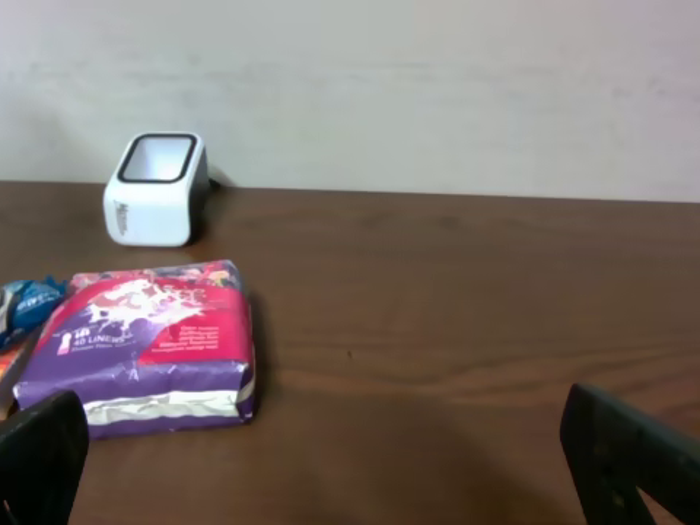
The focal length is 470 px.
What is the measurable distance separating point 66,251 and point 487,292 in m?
0.415

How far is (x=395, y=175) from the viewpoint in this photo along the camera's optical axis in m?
0.592

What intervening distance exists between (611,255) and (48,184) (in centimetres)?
68.4

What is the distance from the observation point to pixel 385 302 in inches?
16.04

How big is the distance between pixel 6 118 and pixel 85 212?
176 millimetres

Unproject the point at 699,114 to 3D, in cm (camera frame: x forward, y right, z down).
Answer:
(54.3, 38.3, -16.3)

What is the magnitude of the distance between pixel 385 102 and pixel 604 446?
0.508 m

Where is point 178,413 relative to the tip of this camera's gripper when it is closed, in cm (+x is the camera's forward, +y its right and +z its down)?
(17.7, -9.4, 5.4)

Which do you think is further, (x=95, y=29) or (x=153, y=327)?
(x=95, y=29)

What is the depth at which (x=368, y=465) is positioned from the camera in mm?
273

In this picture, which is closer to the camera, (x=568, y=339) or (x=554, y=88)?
(x=568, y=339)

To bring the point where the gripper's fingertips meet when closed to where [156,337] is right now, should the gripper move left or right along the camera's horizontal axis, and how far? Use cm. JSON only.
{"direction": "left", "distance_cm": 10.8}

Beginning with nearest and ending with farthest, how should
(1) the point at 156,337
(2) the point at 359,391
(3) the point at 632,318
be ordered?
(1) the point at 156,337 < (2) the point at 359,391 < (3) the point at 632,318

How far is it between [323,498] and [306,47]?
44.9 cm

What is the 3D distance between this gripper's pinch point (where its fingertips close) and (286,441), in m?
0.206

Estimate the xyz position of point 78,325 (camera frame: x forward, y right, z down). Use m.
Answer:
(0.279, -0.167, 0.039)

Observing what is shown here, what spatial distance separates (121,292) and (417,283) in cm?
24.8

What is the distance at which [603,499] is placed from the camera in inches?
3.44

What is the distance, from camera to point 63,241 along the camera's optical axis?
482mm

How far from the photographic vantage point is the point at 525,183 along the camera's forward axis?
593 millimetres

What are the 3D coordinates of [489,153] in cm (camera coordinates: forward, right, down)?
(57.3, 16.4, -12.9)

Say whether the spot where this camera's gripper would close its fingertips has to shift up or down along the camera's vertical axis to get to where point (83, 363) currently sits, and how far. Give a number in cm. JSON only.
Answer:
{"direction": "down", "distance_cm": 2.3}

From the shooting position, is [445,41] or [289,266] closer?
[289,266]

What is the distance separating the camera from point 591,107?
542mm

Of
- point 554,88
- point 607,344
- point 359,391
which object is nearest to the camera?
point 359,391

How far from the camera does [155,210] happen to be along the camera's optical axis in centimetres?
44.7

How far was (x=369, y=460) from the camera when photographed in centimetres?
27.6
